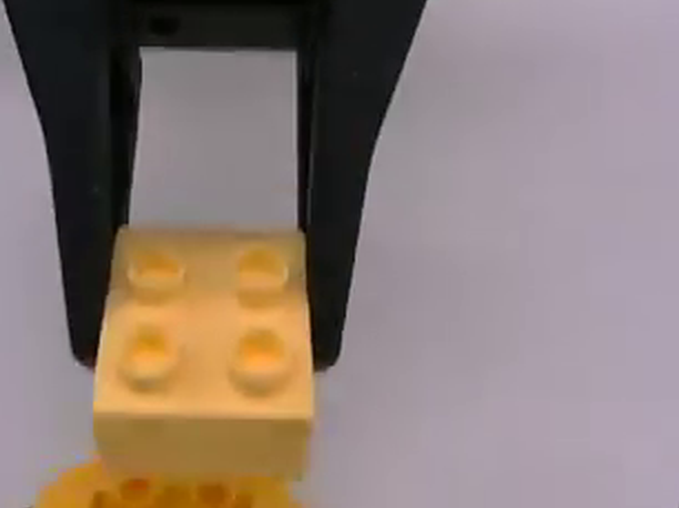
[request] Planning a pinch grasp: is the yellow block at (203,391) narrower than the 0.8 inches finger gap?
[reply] No
